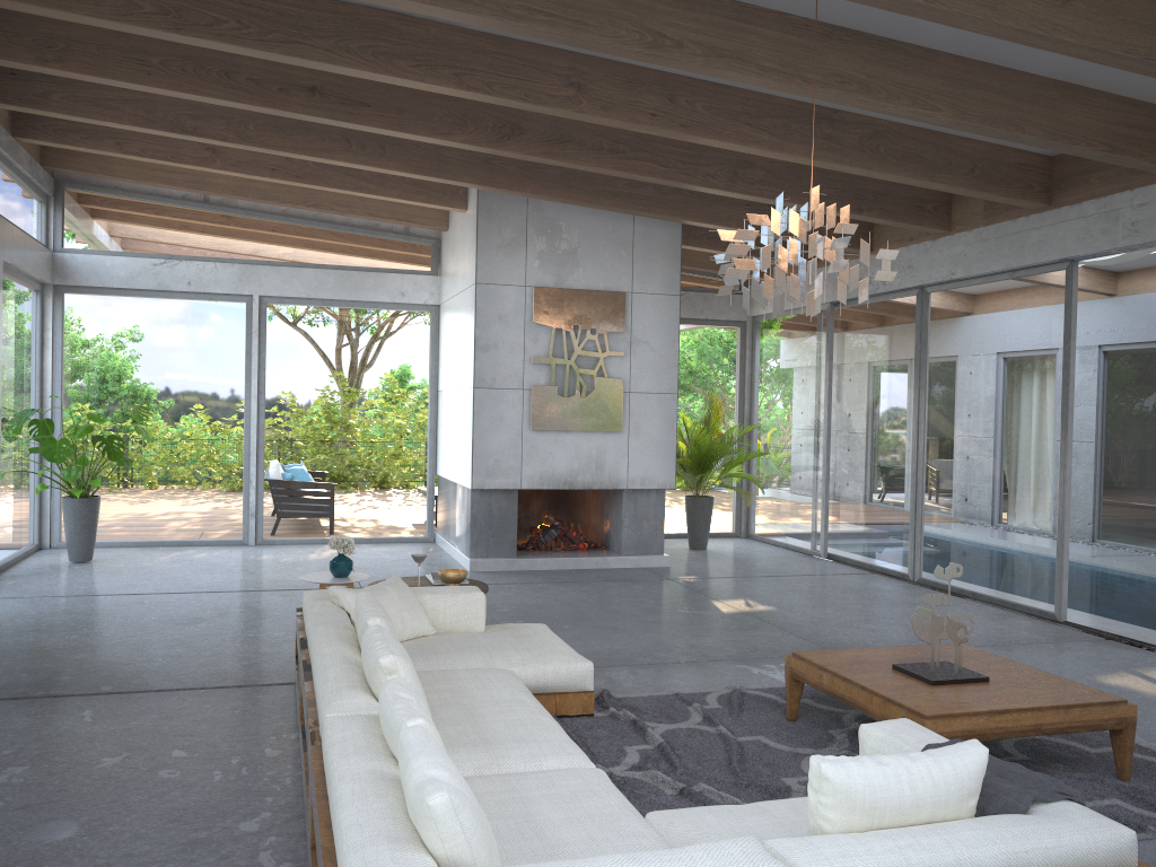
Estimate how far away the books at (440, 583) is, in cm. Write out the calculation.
Edge pixels: (423, 577), (468, 583)
Real size ≈ 28.5 cm
Apparent size = √((468 - 423)² + (583 - 577)²) = 45 px
Focal length ≈ 1000 px
Distance = focal length × real size / apparent size = 1000 × 28.5 / 45 = 633.3 cm
